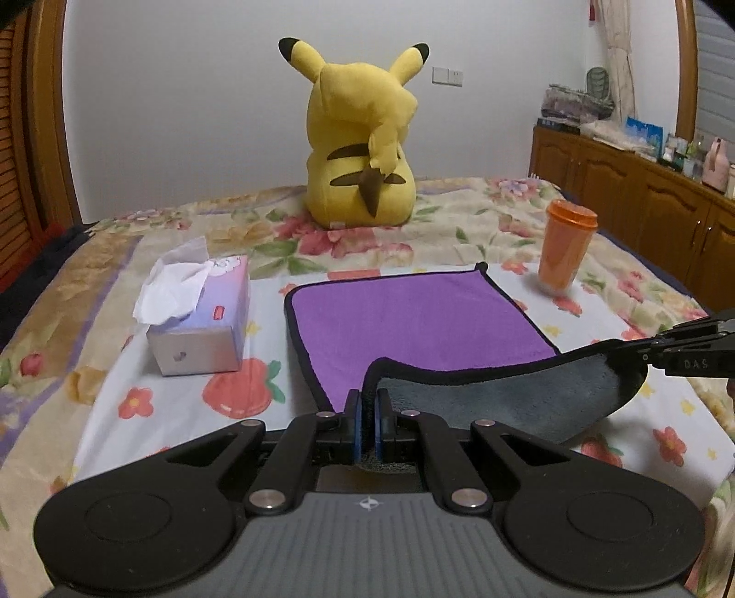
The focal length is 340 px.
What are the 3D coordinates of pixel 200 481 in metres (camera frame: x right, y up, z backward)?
(-0.037, -0.035, -0.061)

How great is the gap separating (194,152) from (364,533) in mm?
1694

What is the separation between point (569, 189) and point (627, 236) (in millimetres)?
445

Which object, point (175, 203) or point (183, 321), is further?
point (175, 203)

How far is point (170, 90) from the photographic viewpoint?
108.2cm

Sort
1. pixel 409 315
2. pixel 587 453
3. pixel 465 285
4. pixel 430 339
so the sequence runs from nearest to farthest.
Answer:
pixel 587 453 → pixel 430 339 → pixel 409 315 → pixel 465 285

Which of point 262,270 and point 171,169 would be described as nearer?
point 262,270

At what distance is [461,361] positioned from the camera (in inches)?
13.16

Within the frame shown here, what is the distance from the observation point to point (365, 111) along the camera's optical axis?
1.756 ft

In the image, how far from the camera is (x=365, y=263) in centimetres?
54.6

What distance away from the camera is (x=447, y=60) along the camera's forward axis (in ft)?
4.294

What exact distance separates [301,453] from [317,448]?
0.015 meters

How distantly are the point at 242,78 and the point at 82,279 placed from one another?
1237mm

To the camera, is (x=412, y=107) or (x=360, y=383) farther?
(x=412, y=107)

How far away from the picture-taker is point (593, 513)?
0.155ft

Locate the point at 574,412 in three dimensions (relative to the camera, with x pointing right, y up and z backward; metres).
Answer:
(0.149, -0.069, -0.213)

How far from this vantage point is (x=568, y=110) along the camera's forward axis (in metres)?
1.336

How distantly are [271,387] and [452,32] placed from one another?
1.809 meters

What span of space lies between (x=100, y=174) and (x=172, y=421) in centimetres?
169.3

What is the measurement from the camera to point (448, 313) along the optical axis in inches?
15.79

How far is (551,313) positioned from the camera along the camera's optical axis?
0.420 meters

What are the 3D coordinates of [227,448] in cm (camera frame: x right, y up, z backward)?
(-3.9, -3.5, -8.2)

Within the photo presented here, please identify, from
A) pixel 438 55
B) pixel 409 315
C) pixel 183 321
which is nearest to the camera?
pixel 183 321
